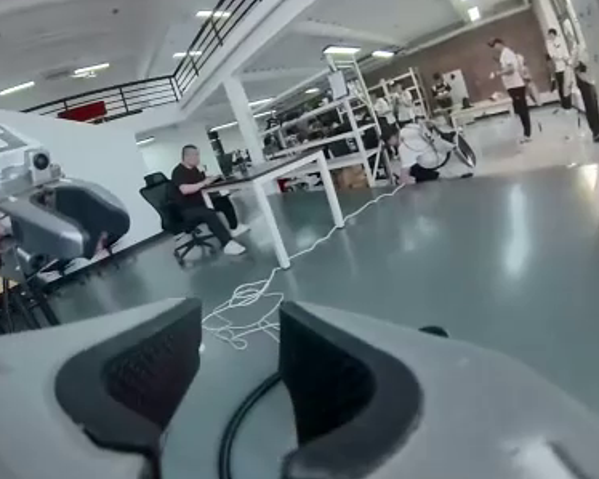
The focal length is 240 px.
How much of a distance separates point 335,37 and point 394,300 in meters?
4.406

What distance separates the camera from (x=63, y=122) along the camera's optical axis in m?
2.374

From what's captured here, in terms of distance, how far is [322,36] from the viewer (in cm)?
315.9

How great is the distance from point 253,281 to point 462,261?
4.415ft

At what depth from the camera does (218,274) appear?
2.058 meters

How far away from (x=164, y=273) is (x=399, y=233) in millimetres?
2270

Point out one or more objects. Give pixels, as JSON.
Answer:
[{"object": "black hose", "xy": [225, 442]}]

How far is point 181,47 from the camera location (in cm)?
531.2

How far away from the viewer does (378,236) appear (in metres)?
1.893

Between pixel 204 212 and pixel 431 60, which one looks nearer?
pixel 204 212

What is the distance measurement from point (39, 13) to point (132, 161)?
4524 millimetres

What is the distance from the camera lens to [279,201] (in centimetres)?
375.3

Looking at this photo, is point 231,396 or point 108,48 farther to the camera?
point 108,48

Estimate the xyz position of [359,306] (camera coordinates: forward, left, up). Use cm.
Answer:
(129.8, -31.1, -34.8)

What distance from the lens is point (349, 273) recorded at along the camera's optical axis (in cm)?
158.5

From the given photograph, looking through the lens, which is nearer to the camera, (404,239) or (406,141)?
(404,239)

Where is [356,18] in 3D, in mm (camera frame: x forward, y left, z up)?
(3103, -1202, 3618)

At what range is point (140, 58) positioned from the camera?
499.5 cm
